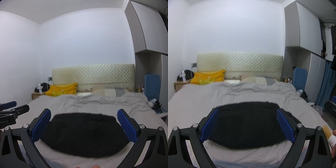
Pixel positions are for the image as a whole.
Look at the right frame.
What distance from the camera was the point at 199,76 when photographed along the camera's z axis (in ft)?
3.908

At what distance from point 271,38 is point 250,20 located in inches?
22.46

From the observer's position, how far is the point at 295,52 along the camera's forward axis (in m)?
1.536

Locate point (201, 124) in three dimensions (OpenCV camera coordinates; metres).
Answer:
(-0.057, 0.046, 0.069)

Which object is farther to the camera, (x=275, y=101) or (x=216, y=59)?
(x=216, y=59)

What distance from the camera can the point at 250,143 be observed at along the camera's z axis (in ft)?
1.120

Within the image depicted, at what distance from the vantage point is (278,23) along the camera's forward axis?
1.317 meters

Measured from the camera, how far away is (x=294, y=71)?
1250 mm

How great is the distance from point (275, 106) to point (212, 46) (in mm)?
1481

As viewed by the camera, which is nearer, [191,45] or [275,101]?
[275,101]

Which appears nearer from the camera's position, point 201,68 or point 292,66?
point 201,68

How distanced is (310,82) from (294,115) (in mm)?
1172

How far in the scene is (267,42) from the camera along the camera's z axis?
56.99 inches

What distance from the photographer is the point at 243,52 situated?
1.395 meters

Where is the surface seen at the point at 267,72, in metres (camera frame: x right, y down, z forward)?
(0.311, -0.218, 1.568)

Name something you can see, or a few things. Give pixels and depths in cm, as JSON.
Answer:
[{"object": "wardrobe", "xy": [300, 38], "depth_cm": 100.8}, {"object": "padded headboard", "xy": [239, 64], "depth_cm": 144.5}, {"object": "grey cover", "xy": [197, 101], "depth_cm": 69.9}, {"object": "black garment", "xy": [248, 124], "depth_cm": 41.0}, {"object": "blue chair", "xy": [299, 78], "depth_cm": 127.4}, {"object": "nightstand", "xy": [180, 85], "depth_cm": 104.5}]

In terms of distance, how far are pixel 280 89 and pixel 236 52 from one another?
983 mm

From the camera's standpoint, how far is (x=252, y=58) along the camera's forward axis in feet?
4.739
